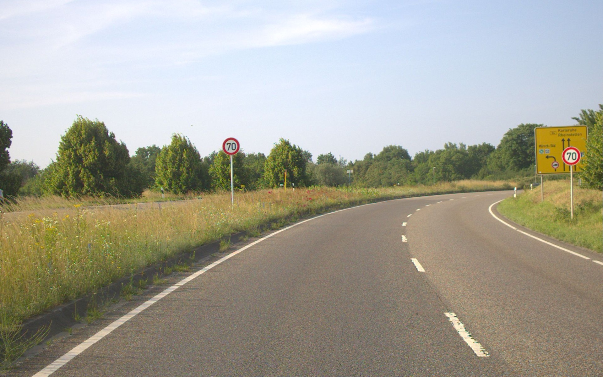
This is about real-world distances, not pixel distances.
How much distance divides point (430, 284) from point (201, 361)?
7423 millimetres

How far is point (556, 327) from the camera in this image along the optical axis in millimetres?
11700

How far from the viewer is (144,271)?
53.1 feet

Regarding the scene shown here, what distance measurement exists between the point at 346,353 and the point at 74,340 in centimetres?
268

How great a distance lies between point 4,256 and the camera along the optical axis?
12.2 meters

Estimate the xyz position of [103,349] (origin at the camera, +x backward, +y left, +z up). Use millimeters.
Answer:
(-9667, 1763, -1466)

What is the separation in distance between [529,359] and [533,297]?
5353 millimetres

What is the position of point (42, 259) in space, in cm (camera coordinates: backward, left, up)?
(-1327, 317, -92)

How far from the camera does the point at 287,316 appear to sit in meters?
12.2

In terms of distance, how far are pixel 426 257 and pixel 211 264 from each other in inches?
189

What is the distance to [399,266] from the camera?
19516mm

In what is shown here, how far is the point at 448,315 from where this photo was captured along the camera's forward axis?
1261 cm

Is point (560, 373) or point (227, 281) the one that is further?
point (227, 281)

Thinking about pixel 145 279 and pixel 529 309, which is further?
pixel 145 279

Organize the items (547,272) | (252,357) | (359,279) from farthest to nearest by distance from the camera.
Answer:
(547,272) → (359,279) → (252,357)

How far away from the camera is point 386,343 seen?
10427 millimetres

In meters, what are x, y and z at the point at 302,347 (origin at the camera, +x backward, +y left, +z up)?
(-10.03, -0.03, -1.51)

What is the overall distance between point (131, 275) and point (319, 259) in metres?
6.55

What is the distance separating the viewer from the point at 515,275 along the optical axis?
1795 centimetres

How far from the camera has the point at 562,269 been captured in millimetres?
19249

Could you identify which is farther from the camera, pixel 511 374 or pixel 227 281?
pixel 227 281

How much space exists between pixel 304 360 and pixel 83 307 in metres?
3.47

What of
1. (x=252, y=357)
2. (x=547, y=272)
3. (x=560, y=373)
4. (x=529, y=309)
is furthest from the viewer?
(x=547, y=272)
